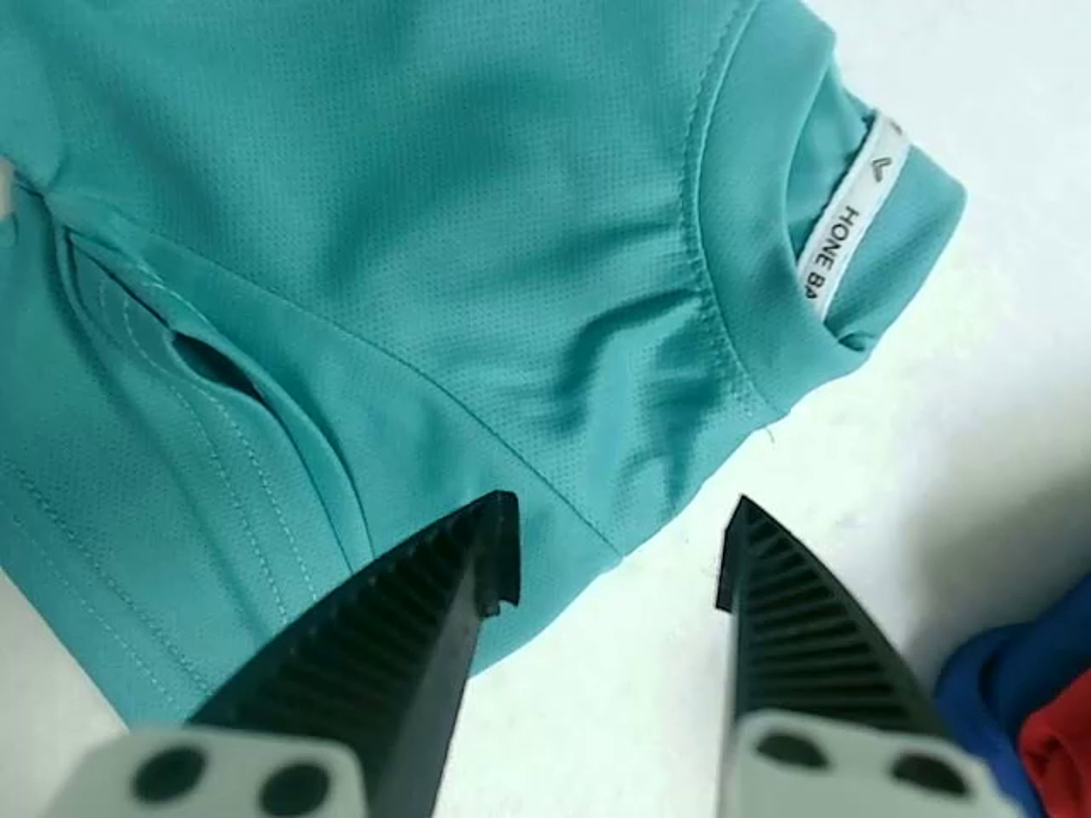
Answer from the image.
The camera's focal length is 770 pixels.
How much does the small white label seen at (858, 200) measure along its longest side (metres)?
Answer: ~0.040 m
How far away does the small white label seen at (858, 200) sit from the point where this was shot (metres)?
Answer: ~0.162 m
what is distance of the teal shirt to the camera
Use metres.
Answer: ~0.166 m
